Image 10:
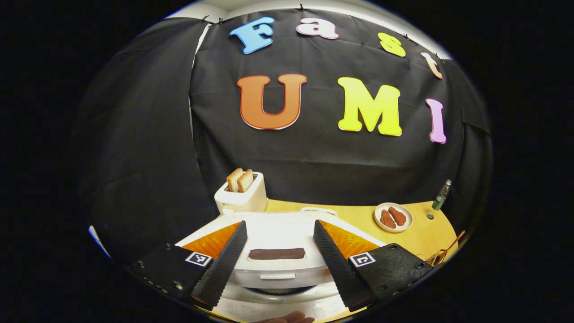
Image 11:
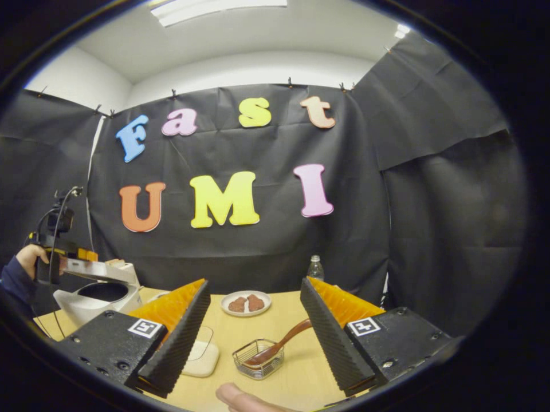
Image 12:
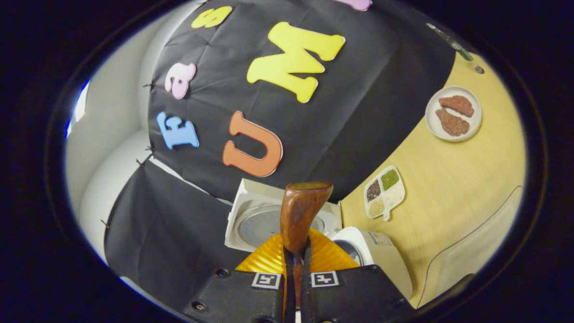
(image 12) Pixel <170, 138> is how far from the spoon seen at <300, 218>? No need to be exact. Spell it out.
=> ninety-four centimetres
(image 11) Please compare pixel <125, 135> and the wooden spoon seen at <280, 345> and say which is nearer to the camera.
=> the wooden spoon seen at <280, 345>
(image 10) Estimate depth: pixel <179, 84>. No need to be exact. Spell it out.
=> forty-three centimetres
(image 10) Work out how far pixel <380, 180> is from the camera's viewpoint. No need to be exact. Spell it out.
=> fifty-nine centimetres
